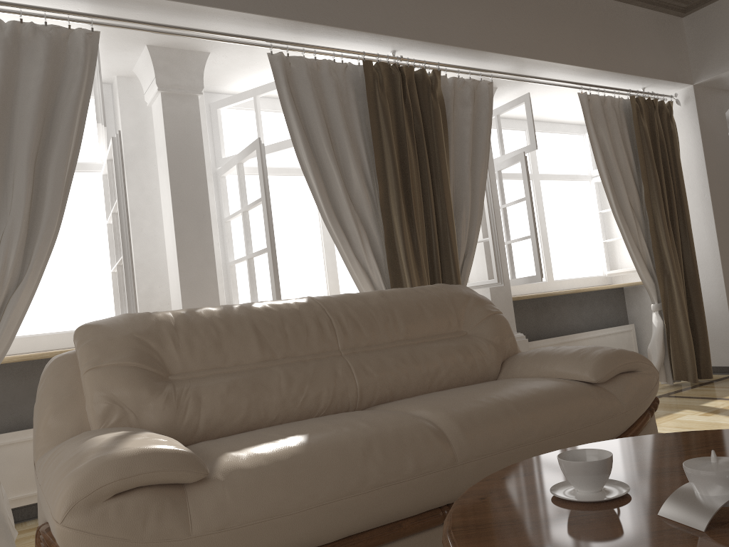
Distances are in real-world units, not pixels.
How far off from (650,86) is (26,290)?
15.0 feet

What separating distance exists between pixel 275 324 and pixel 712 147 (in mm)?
4330

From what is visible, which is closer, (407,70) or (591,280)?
(407,70)

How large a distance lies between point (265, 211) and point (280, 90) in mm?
632

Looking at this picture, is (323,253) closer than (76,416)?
No

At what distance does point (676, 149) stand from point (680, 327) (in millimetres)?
1406

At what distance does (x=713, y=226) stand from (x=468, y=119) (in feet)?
7.91

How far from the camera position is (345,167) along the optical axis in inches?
136

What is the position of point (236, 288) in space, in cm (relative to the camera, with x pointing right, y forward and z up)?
(-78, 385, -9)

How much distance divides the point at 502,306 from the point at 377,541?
289 centimetres

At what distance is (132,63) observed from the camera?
343 cm

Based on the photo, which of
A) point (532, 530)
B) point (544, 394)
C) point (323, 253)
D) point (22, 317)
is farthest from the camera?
point (323, 253)

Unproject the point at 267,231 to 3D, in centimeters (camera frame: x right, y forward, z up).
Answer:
(-51, 332, 22)

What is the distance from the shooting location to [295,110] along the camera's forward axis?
330cm

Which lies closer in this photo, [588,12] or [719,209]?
[588,12]

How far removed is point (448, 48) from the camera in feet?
12.3

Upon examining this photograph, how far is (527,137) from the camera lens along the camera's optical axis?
5.43 m

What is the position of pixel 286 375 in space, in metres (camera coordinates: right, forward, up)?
(-0.27, 2.20, -0.36)

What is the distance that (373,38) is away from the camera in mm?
3488

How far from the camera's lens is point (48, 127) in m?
2.72

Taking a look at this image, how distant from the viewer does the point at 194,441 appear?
201 cm

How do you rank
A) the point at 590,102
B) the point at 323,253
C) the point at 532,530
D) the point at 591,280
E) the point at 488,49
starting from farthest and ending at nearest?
the point at 591,280, the point at 590,102, the point at 323,253, the point at 488,49, the point at 532,530

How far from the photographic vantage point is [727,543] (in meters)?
0.93
